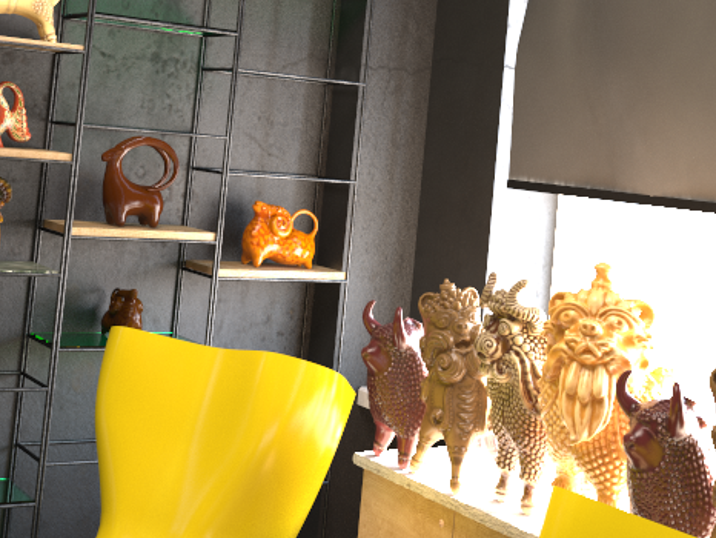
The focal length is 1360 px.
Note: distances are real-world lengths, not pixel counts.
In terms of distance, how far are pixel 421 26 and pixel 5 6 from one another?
59.2 inches

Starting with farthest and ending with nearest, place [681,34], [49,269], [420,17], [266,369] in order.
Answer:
1. [420,17]
2. [49,269]
3. [681,34]
4. [266,369]

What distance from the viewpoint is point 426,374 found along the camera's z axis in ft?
12.6

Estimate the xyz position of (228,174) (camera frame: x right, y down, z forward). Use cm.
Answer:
(-42, -31, 442)

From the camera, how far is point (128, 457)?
11.4 feet

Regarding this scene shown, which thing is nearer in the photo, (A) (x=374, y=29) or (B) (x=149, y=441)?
(B) (x=149, y=441)

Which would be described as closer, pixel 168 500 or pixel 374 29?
pixel 168 500

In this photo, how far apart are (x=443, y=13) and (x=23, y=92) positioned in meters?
1.49

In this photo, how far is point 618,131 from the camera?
4.02 metres

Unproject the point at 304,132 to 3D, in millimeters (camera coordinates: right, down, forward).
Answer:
(-190, -483, 4851)

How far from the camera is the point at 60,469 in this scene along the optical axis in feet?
15.0

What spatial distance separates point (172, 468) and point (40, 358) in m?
1.20

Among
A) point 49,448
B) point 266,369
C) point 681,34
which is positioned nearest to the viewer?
point 266,369

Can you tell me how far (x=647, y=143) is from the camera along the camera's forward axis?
12.7ft

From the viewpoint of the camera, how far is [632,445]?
293 cm

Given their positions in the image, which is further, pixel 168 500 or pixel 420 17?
pixel 420 17

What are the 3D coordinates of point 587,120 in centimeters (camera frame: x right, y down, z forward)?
(71, -45, 414)

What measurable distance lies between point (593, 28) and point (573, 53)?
4.2 inches

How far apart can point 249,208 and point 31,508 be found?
117cm

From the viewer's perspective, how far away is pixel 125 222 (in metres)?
4.35

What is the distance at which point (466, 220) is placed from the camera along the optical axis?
184 inches

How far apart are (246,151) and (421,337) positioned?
1.32 metres

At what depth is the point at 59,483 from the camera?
4.56 metres
